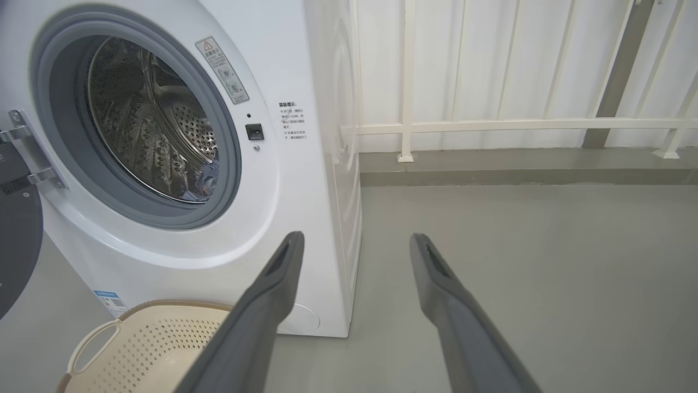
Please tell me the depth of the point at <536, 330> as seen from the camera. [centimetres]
53.0 cm.
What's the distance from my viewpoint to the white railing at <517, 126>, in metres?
1.037 m.
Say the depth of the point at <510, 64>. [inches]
38.1 in.
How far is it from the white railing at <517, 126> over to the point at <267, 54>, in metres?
1.063 m.
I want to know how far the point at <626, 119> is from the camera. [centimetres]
98.6 cm.
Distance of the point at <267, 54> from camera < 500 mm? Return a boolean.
True
